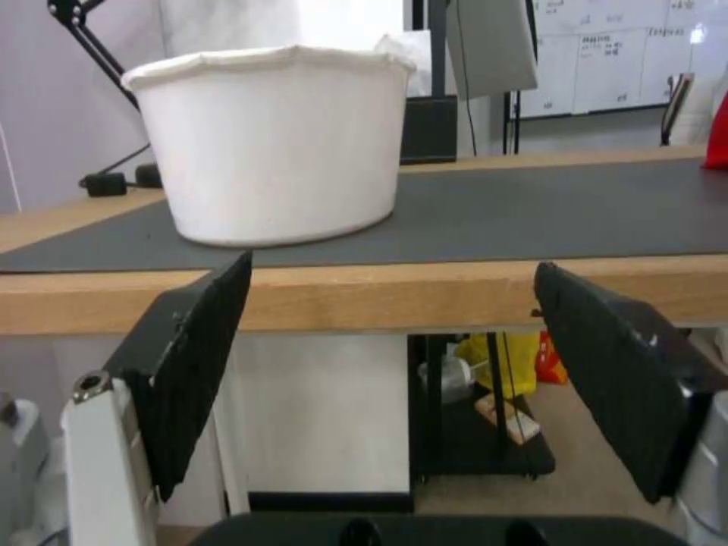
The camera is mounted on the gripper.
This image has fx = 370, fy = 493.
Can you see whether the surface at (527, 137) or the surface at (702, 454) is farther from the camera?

surface at (527, 137)

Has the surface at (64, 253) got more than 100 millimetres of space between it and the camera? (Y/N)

Y

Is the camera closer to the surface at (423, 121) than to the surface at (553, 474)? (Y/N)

Y

